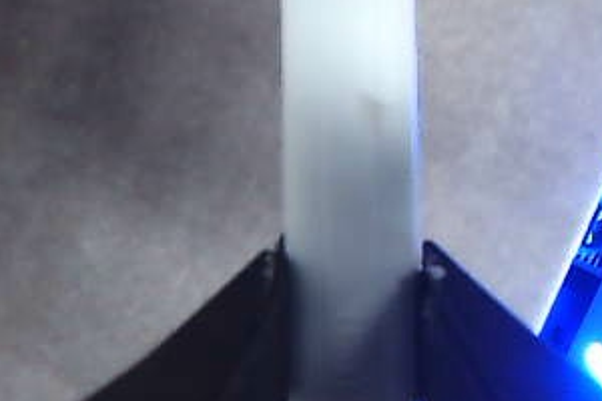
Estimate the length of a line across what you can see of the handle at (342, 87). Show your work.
Actual span ≈ 1.7 cm
Edges: (282, 89), (417, 86)
Apparent span = √((417 − 282)² + (89 − 86)²) = 135 px
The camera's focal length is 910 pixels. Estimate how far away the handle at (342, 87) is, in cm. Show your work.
Distance from the camera = focal length × actual span / apparent span = 910 × 1.7 / 135 = 11.5 cm
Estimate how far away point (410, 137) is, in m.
0.115
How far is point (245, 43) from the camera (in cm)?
23.7
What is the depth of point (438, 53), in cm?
23.7
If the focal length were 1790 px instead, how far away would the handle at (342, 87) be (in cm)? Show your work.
Distance from the camera = focal length × actual span / apparent span = 1790 × 1.7 / 135 = 22.5 cm
